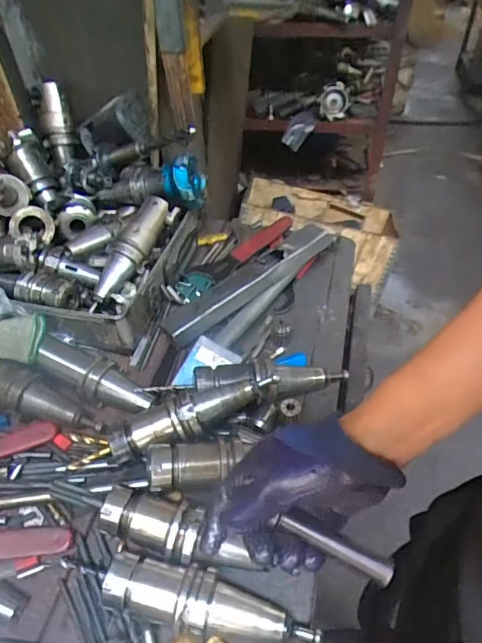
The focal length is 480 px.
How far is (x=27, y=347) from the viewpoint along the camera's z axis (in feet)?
1.949

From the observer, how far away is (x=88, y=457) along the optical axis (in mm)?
534

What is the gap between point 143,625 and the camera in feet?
1.448

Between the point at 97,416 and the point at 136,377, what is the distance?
0.071 meters

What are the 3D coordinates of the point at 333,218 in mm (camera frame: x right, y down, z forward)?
(295, -327, 1525)

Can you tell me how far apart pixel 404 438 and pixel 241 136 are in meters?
1.316

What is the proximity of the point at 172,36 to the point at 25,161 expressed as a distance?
31.4cm

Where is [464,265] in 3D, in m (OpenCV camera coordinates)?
(0.863, -0.218, 1.853)

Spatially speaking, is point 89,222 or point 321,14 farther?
point 321,14

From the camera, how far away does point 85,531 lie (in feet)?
1.659

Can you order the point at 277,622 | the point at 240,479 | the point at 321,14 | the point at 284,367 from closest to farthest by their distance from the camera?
the point at 240,479
the point at 277,622
the point at 284,367
the point at 321,14

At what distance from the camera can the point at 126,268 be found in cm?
66.9

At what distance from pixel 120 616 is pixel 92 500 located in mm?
109

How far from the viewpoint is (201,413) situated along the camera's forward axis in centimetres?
53.1

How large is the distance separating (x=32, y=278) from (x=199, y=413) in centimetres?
30.9

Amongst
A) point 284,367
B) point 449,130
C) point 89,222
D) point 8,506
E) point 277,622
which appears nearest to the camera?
point 277,622

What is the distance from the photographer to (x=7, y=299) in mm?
629

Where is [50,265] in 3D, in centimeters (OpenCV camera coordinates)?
(-27.5, -8.0, 69.0)

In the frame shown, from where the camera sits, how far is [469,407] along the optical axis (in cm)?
34.9

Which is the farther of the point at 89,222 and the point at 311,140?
the point at 311,140

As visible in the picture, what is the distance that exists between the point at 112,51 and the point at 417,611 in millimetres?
860

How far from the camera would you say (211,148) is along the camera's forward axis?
147.6 centimetres
